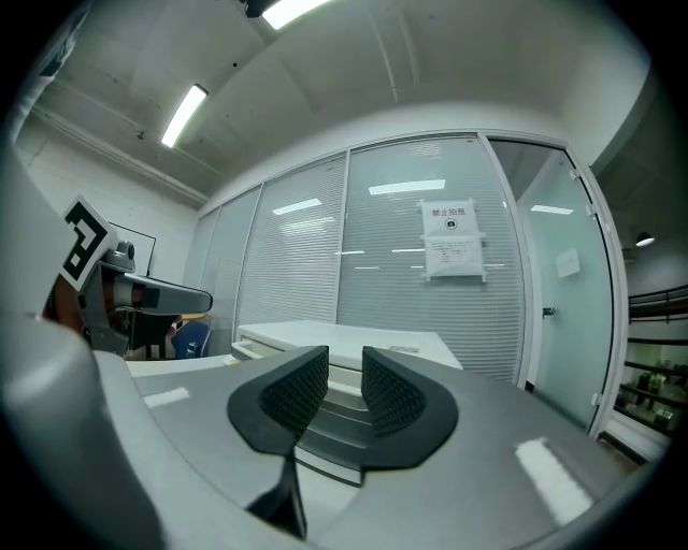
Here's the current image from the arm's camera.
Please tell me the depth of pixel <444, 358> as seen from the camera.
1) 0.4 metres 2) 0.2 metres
2) 0.2 metres
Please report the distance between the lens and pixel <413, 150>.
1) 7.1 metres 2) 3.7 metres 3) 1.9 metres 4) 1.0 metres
4) 1.0 metres
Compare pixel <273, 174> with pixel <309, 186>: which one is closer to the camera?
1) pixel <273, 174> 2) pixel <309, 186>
2) pixel <309, 186>
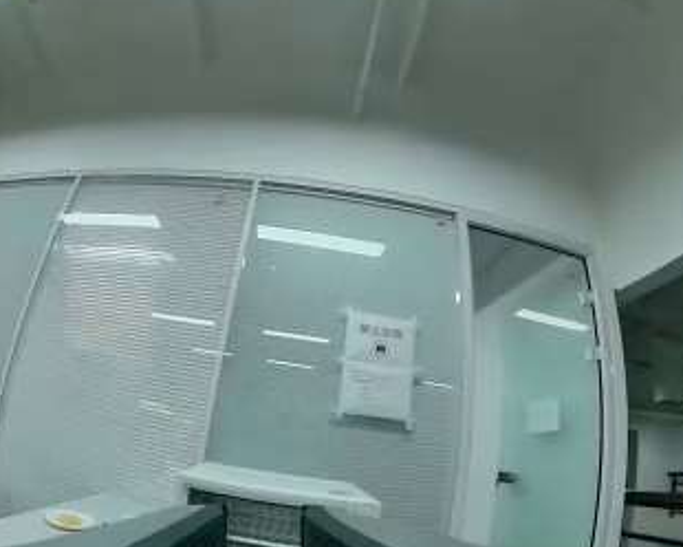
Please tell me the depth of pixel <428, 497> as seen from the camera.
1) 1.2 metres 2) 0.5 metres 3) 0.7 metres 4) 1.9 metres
1) 1.2 metres
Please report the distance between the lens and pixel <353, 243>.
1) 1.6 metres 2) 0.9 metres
1) 1.6 metres
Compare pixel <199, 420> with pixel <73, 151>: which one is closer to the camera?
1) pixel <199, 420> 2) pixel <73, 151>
1) pixel <199, 420>
